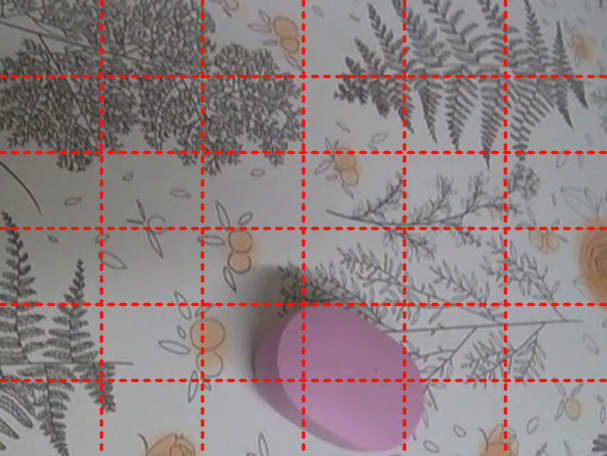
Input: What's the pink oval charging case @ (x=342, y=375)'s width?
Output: Somewhere near 4.1 centimeters.
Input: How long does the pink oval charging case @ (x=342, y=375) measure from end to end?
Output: close to 6.1 centimeters
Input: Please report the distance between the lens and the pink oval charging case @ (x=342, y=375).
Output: Maybe 21.8 centimeters.
